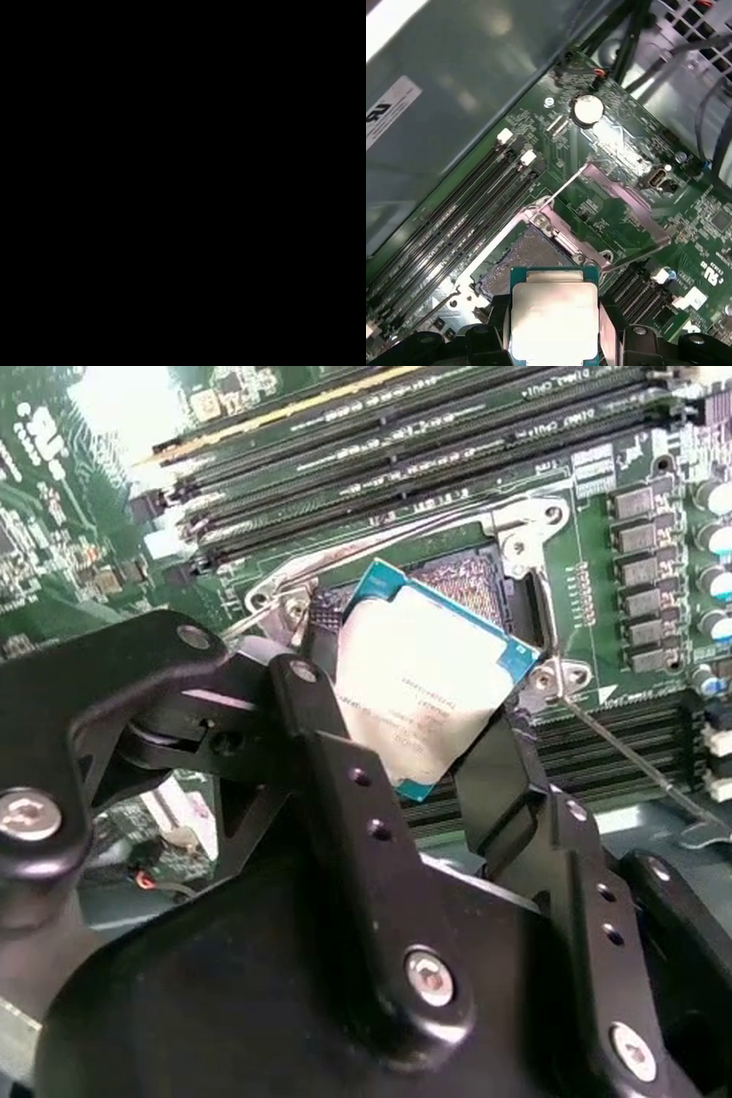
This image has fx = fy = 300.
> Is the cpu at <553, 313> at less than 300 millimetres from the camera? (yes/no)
yes
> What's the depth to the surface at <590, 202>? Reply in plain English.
The depth of the surface at <590, 202> is 212 millimetres.
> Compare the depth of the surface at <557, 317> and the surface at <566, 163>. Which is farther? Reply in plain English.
Between the surface at <557, 317> and the surface at <566, 163>, the one lying at greater depth is the surface at <566, 163>.
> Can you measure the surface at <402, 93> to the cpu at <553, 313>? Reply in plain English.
From the surface at <402, 93> to the cpu at <553, 313> it is 118 millimetres.
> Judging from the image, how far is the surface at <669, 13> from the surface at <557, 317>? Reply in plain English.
The segment joining the surface at <669, 13> and the surface at <557, 317> has a length of 217 millimetres.
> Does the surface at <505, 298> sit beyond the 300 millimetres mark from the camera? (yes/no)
no
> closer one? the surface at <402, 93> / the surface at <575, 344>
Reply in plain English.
Out of the surface at <402, 93> and the surface at <575, 344>, closest to the camera is the surface at <402, 93>.
